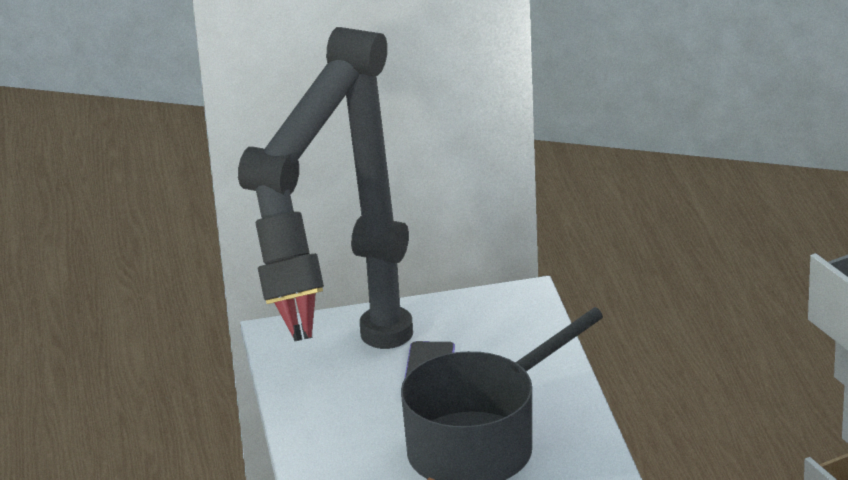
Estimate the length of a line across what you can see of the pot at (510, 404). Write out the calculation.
Actual size ≈ 18.1 cm
Edges: (494, 354), (528, 461)
Size in the image = √((528 - 494)² + (461 - 354)²) = 112 px
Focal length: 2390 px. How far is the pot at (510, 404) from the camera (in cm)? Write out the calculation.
Depth = focal length · actual size / size in the image = 2390 · 18.1 / 112 = 386.2 cm
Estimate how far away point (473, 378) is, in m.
3.736
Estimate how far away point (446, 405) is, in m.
3.755
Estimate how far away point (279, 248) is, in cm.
363.4
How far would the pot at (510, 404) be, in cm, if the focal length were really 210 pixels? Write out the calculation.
Depth = focal length · actual size / size in the image = 210 · 18.1 / 112 = 33.9 cm
